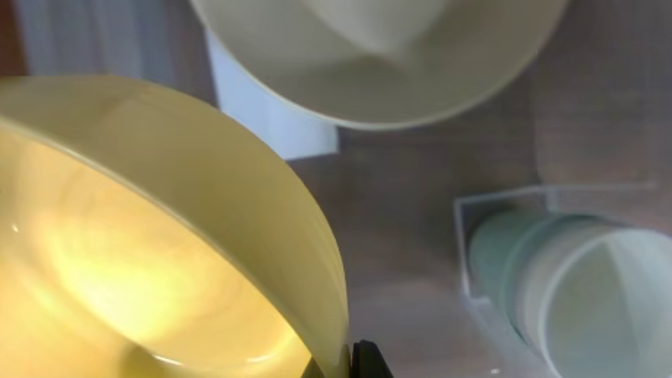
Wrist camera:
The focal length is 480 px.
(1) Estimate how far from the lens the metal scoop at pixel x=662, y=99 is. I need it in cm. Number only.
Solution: Not in the image.
(2) Give a pixel on a yellow bowl, and its distance along the optical axis in cm.
Solution: x=73, y=272, 14.0 cm
(3) Locate a cream bowl and estimate the distance from the camera (cm).
Solution: x=380, y=16, 29.0 cm
(4) What's nearer the camera in this picture, the point at x=330, y=178 or the cups at pixel x=614, y=308?
Solution: cups at pixel x=614, y=308
